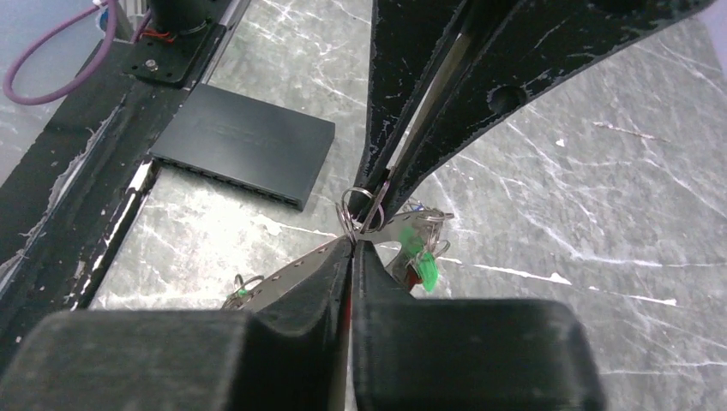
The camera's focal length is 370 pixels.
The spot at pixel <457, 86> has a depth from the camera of 8.7cm.
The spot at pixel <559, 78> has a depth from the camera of 7.5cm.
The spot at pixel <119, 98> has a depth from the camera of 40.7cm.
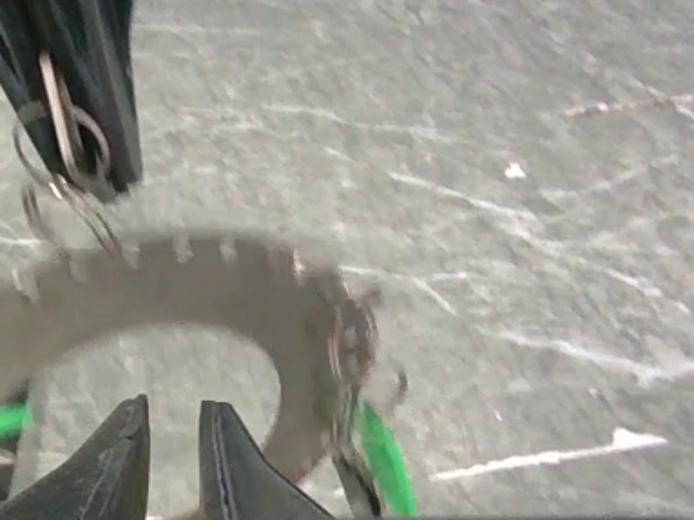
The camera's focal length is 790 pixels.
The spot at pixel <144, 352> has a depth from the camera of 37.5cm.
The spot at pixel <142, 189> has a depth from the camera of 46.2cm.
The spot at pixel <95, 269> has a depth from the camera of 14.0cm.
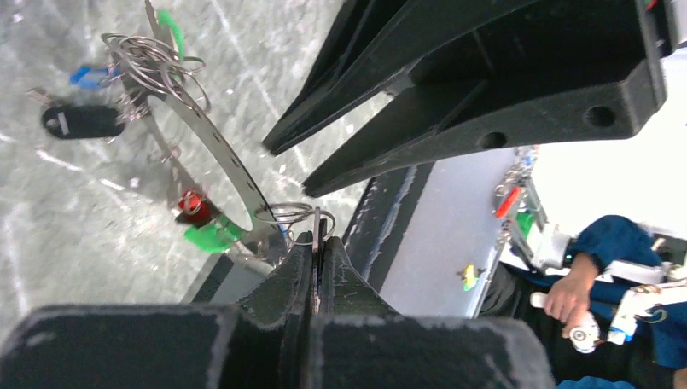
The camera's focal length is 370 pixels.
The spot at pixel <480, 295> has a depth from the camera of 88.6cm.
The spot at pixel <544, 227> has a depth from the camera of 109.7cm.
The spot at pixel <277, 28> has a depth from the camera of 34.8cm.
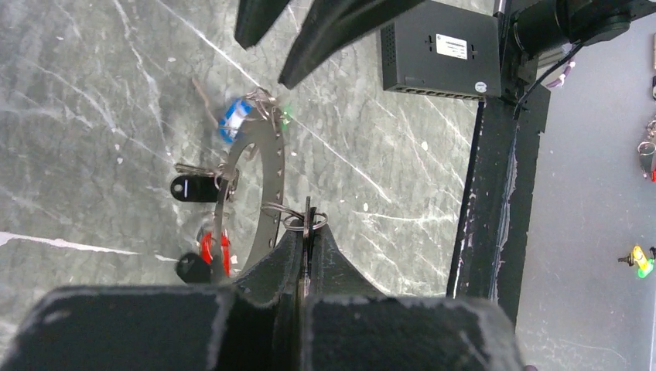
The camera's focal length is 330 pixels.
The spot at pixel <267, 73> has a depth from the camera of 31.3cm.
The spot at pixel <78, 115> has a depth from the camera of 25.1cm.
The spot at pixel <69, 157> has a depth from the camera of 24.7cm.
